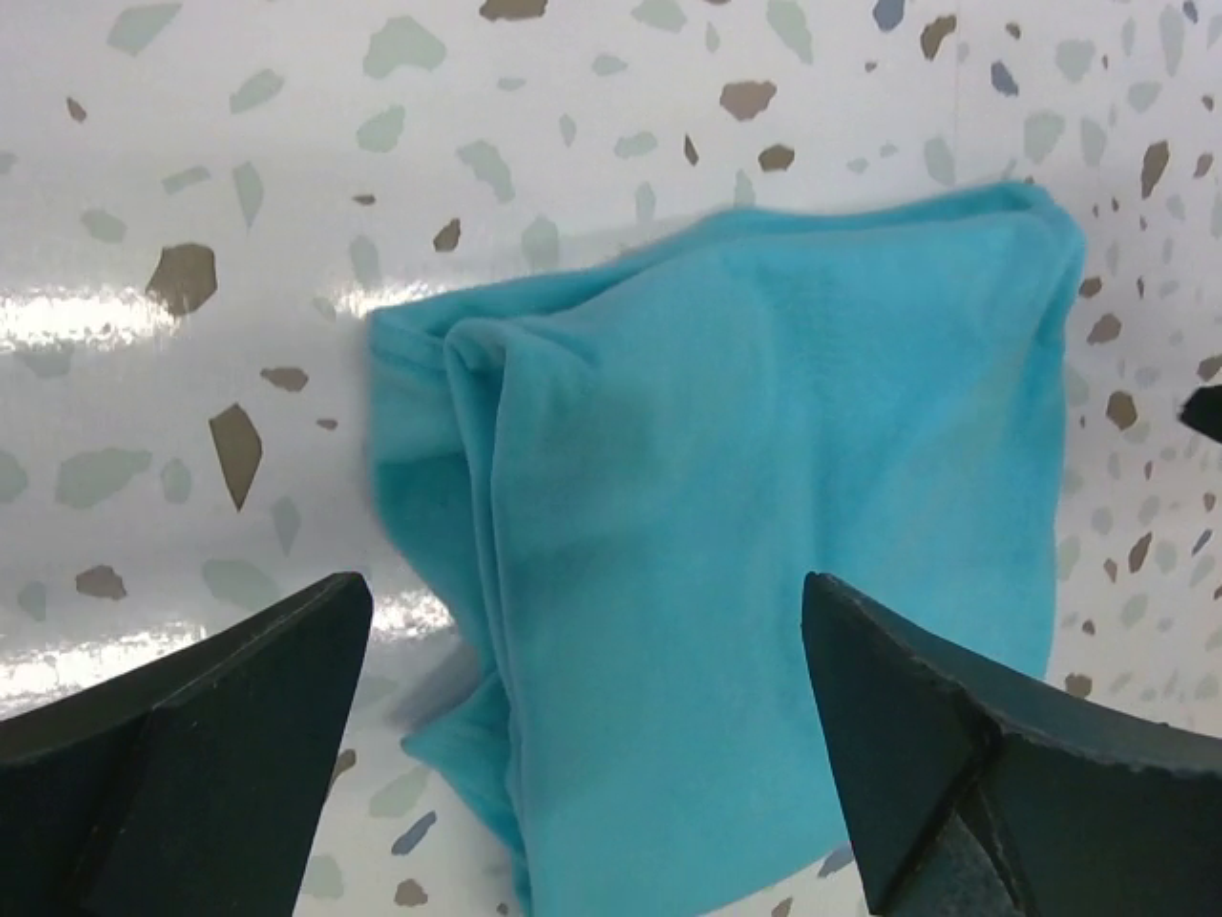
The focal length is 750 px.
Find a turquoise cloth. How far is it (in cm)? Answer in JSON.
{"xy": [621, 449], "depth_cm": 19.2}
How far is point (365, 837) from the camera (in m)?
0.22
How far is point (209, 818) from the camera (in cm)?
8.9
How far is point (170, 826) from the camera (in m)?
0.08
